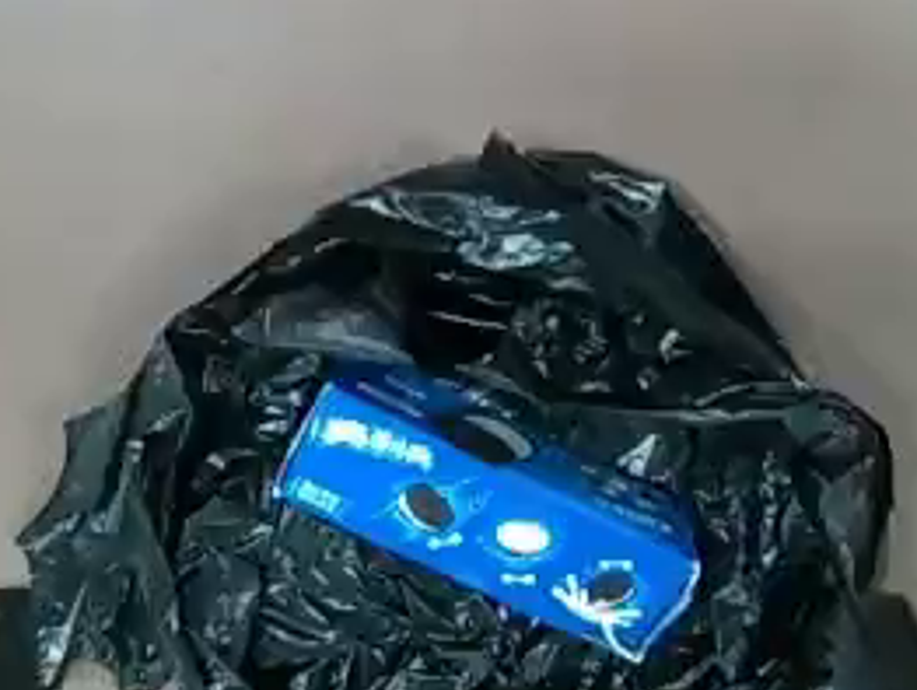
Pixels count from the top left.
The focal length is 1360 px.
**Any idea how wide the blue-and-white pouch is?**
around 6.2 centimeters

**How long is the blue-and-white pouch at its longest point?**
around 17.7 centimeters

